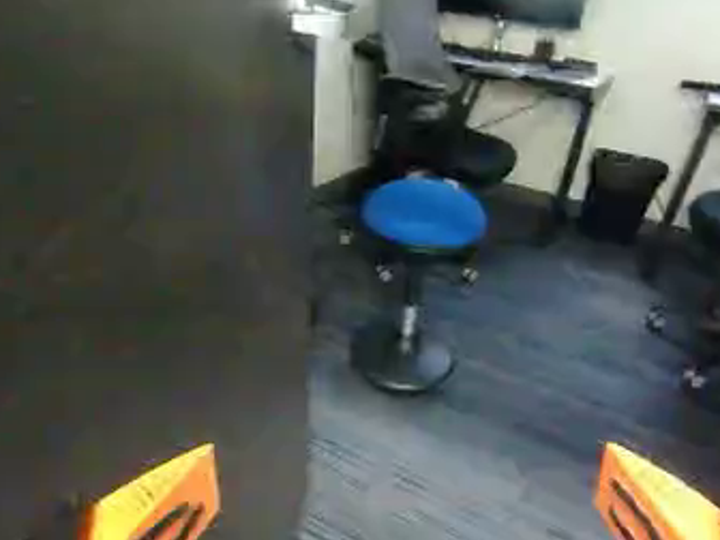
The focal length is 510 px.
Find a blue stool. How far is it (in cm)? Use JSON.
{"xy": [427, 223], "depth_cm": 127.5}
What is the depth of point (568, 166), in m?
2.718
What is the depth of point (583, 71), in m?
2.411
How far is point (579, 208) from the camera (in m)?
2.890
